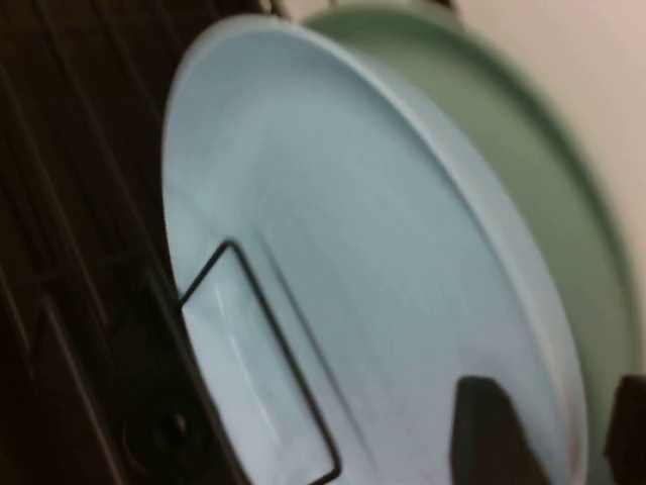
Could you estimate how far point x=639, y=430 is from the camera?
approx. 11.0 centimeters

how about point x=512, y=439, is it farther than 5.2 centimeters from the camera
yes

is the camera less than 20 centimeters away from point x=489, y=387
yes

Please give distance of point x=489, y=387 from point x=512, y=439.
approx. 1.9 centimeters

